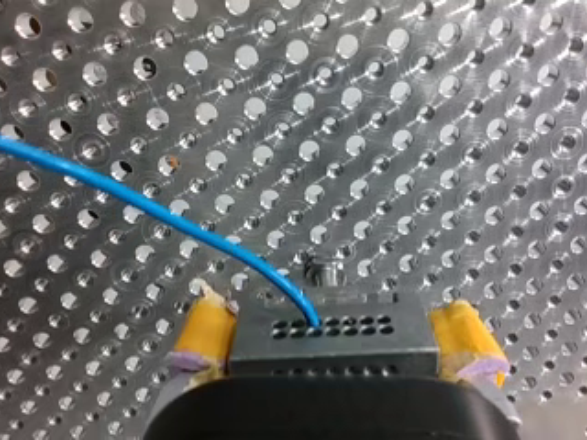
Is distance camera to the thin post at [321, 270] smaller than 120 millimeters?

No.

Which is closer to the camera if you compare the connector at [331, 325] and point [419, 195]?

The connector at [331, 325].

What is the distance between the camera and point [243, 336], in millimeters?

123 millimeters.

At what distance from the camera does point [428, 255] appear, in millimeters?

249 millimeters.

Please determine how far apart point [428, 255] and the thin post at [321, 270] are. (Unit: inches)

1.9 inches.

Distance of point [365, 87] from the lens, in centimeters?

22.0 centimeters.

